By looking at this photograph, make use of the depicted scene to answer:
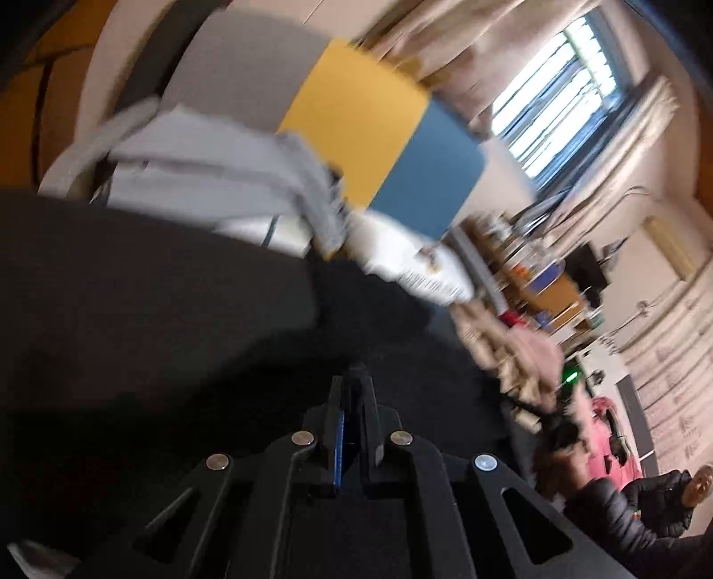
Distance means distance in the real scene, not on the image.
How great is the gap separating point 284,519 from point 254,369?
206 mm

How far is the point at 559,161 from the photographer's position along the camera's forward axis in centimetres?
124.4

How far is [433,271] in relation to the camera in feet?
2.62

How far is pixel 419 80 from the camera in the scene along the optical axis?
68.5 centimetres

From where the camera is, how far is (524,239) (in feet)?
4.39

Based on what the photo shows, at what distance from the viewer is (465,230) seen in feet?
4.62

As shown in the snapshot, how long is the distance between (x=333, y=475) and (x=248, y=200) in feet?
1.79

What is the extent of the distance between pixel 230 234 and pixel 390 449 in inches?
13.29

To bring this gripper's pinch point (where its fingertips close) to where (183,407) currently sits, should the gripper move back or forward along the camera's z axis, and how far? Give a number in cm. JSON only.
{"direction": "forward", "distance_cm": 5.3}

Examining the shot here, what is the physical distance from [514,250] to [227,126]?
1.40 m

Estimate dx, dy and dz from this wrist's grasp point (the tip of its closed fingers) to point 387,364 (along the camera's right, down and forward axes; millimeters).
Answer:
(45, 31, 195)

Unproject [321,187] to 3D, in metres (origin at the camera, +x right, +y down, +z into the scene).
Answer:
(-0.074, -0.310, 0.644)

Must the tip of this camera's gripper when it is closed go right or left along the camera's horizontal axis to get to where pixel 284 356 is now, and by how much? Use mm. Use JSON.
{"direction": "left", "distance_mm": 65}

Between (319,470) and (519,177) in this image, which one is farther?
(519,177)

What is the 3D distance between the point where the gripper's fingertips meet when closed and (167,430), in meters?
0.16

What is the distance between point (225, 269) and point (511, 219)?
1659mm

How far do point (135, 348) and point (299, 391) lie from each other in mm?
159

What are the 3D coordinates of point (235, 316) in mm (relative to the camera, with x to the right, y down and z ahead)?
(-119, 6, 266)

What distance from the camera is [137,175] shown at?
0.35 m

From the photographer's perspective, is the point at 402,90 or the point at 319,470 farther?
the point at 402,90

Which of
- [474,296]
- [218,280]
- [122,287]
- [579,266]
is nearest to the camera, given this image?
[122,287]

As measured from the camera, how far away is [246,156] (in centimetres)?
51.0

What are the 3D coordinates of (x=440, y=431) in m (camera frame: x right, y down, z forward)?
(0.113, 0.151, 0.307)

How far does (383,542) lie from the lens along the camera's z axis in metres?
0.19

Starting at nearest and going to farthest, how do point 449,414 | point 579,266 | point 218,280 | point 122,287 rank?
1. point 122,287
2. point 218,280
3. point 449,414
4. point 579,266

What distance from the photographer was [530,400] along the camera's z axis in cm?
47.7

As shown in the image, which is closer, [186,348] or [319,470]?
[319,470]
